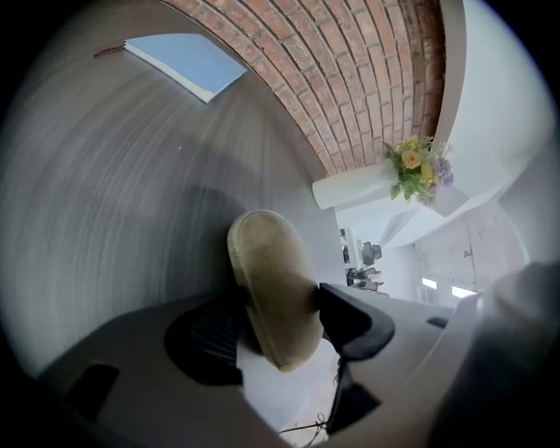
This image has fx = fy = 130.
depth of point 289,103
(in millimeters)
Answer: 383 mm.
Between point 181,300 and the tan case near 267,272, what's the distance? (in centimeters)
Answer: 6.3 cm.
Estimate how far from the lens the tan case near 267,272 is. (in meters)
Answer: 0.087 m.
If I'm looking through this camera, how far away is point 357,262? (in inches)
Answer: 47.7 in.
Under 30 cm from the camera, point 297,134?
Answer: No.
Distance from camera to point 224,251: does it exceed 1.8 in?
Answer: Yes.
